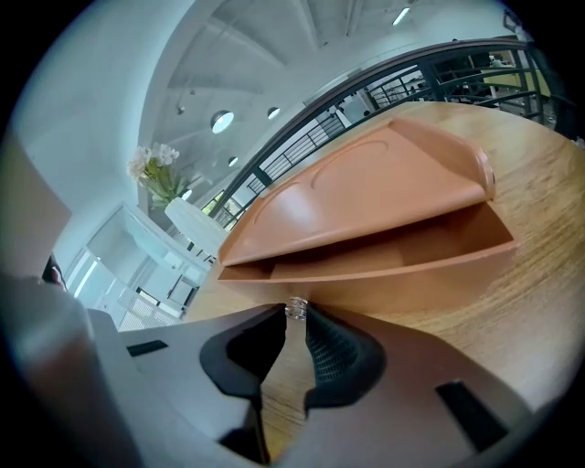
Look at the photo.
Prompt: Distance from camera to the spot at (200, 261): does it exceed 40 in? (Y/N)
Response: Y

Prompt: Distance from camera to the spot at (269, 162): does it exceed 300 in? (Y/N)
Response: N

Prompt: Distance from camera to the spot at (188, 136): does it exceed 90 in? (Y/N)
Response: Y

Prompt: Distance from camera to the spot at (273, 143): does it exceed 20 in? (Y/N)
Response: Y

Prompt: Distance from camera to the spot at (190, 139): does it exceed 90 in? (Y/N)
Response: Y

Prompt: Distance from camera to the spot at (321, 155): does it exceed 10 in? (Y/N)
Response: Y

